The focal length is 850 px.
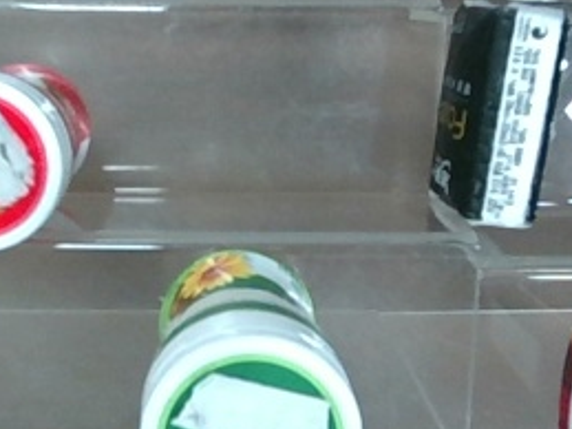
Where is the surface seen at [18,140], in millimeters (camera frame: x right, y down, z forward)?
(-80, -22, 248)

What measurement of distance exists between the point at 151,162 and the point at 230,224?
0.051 meters

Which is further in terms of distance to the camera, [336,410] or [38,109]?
[38,109]

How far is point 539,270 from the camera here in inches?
12.00

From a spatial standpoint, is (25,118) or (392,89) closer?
(25,118)

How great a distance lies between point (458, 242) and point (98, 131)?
0.195 m

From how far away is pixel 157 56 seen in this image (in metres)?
0.411

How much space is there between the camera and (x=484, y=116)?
0.972 ft

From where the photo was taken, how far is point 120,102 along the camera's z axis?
1.357ft

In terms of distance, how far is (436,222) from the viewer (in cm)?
34.9

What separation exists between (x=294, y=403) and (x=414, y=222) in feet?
0.765

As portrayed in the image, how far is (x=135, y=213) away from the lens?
41.3 cm

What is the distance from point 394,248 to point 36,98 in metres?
0.132

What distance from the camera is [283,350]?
0.681 ft

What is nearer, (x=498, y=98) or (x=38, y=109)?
(x=38, y=109)

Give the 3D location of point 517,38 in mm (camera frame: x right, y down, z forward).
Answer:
(77, -59, 289)

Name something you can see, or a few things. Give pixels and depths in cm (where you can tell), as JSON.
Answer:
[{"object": "green gum", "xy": [250, 419], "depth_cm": 20.9}, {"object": "clear stand", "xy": [142, 178]}]

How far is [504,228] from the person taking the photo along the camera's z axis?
0.312 metres
